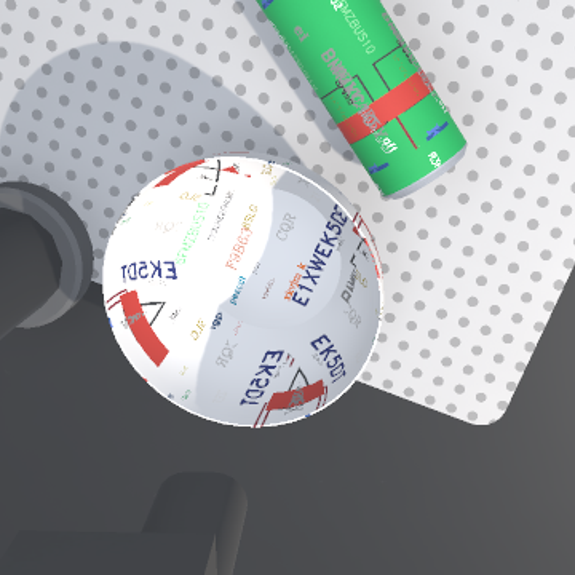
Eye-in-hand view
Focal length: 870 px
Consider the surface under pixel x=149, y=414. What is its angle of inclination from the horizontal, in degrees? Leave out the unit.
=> 0
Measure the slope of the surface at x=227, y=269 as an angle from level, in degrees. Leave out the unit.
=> 0
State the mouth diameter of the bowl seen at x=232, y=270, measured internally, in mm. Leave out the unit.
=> 147
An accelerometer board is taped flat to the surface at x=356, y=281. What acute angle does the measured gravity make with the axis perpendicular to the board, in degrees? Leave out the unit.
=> 49
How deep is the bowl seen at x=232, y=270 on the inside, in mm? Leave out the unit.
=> 68
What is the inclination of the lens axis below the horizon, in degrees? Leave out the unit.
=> 68
